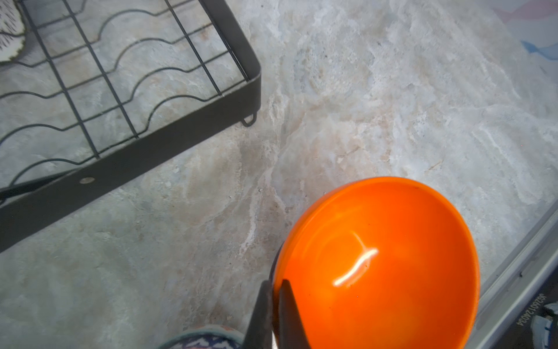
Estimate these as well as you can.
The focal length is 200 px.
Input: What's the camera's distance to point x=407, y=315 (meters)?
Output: 0.117
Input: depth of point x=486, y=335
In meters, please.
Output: 0.214
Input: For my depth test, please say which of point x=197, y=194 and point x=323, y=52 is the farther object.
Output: point x=323, y=52
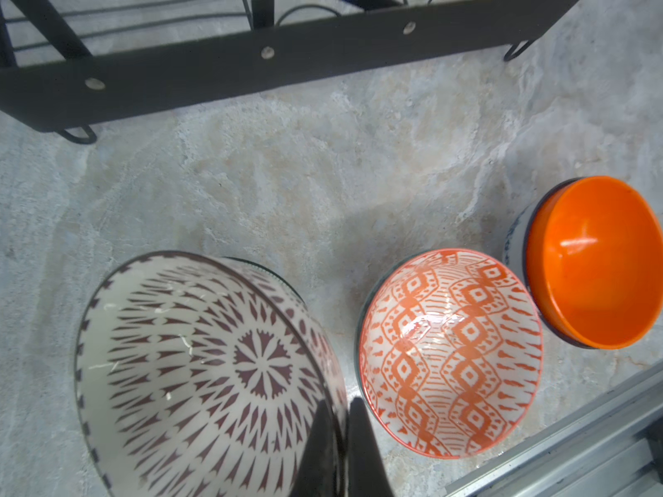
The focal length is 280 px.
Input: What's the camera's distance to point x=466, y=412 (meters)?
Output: 0.183
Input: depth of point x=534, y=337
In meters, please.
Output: 0.170
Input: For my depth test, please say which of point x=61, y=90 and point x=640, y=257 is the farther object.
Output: point x=640, y=257
